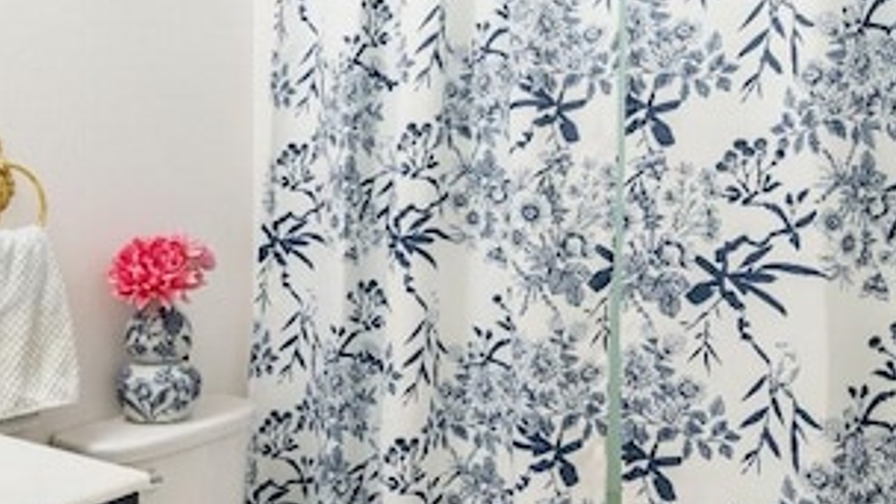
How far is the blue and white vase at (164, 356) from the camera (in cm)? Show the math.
Endpoints: (159, 305), (159, 424)
Actual size ≈ 21.9 cm
Size in the image = 424 - 305 = 119 px
Focal length ≈ 870 px
Distance = focal length · actual size / size in the image = 870 · 21.9 / 119 = 160.1 cm
